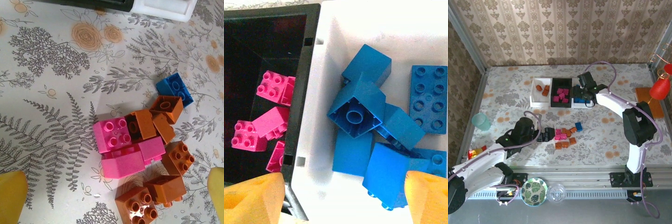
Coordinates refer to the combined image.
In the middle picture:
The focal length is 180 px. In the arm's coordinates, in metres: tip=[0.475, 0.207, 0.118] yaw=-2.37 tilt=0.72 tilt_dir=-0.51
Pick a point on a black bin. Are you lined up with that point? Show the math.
Black bin: at (298, 93)
Where the gripper would land if lowered vertically: (363, 172)
Offset right in the image ~ -0.038 m
Offset up in the image ~ 0.057 m
Image right, in the arm's axes = (cos(yaw), sin(yaw)) = (cos(-2.37), sin(-2.37)) = (-0.717, -0.697)
Image up, in the arm's axes = (-sin(yaw), cos(yaw)) = (0.697, -0.717)
Move = offset right * image right + offset up * image up = -0.038 * (-0.717, -0.697) + 0.057 * (0.697, -0.717) = (0.067, -0.014) m
Target = tip + move = (0.475, 0.207) + (0.067, -0.014) = (0.542, 0.193) m
Length of the move = sqrt(0.067**2 + (-0.014)**2) = 0.068 m
Lined up (within 0.02 m)? 0.068 >= 0.02, so no
